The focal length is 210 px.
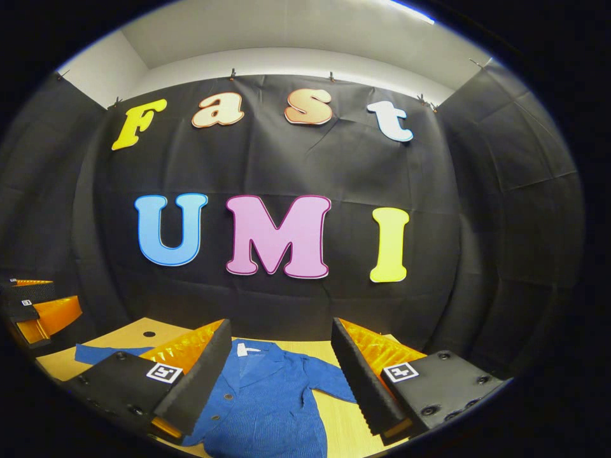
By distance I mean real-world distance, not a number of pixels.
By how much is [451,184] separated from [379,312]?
0.74 metres

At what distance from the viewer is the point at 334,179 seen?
712 millimetres

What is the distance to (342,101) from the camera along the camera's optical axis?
75.9 cm

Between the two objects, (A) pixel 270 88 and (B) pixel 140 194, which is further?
(A) pixel 270 88

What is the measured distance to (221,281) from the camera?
0.66m

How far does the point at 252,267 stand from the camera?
0.67 metres

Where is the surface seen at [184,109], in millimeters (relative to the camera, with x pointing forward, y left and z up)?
(637, 510, 619)

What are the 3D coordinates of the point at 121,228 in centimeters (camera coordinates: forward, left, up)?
(58.2, 74.3, 0.9)

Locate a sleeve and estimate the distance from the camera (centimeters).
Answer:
[333,381], 42.5 centimeters

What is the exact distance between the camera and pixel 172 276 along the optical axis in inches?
25.02

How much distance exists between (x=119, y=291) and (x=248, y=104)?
1.10 m

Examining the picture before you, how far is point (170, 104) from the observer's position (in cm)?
61.5

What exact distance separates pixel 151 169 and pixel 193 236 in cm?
37.2

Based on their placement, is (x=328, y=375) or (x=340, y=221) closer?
(x=328, y=375)

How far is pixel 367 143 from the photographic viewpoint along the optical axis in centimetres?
74.3

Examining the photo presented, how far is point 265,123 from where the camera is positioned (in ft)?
2.25

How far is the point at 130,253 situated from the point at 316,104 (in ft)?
3.50

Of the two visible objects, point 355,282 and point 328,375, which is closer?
point 328,375
